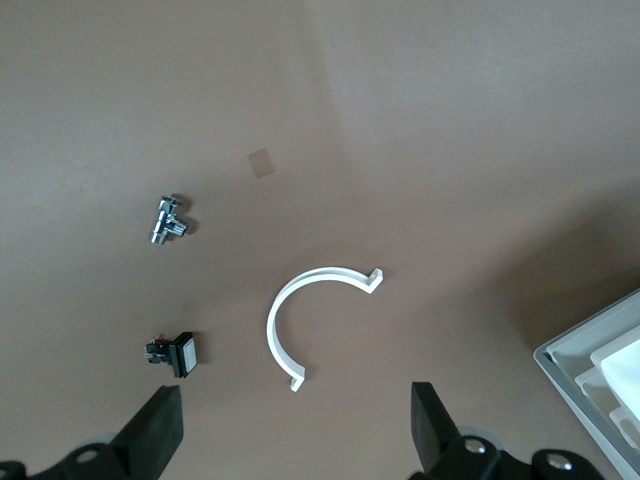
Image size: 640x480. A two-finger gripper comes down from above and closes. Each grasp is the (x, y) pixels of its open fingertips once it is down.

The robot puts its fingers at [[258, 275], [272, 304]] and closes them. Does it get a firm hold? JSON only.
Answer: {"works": false, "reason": "finger_hits_object"}

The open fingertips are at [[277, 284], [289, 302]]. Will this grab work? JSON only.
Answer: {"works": true}

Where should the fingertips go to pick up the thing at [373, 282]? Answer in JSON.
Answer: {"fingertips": [[270, 289], [291, 302]]}

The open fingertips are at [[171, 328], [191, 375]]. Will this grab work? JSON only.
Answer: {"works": true}

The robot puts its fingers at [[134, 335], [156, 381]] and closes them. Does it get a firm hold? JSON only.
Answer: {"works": false, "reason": "slips"}

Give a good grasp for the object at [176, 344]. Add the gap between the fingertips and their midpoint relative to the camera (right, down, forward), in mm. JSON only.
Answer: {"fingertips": [[138, 345], [205, 357]], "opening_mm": 89, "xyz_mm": [-200, 142, 512]}

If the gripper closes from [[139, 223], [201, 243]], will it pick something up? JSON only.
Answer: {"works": true}

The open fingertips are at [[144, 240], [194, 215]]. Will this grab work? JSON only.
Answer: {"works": true}

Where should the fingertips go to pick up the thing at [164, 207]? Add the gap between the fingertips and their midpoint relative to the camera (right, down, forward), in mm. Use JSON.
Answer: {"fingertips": [[149, 215], [196, 229]], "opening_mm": 58, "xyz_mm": [-180, -26, 465]}

